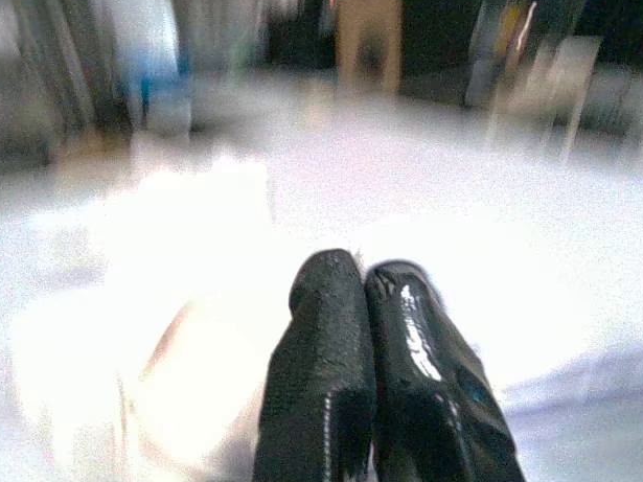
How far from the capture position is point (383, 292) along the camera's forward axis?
77mm

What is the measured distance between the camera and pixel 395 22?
907 millimetres

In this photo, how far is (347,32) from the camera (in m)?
0.905

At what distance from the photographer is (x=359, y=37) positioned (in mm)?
902

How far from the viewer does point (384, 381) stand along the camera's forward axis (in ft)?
0.206

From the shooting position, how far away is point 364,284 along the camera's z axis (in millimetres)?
84

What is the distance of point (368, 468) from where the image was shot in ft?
0.209

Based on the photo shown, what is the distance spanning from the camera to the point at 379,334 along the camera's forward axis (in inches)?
2.74

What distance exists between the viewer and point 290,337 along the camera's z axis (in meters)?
0.068
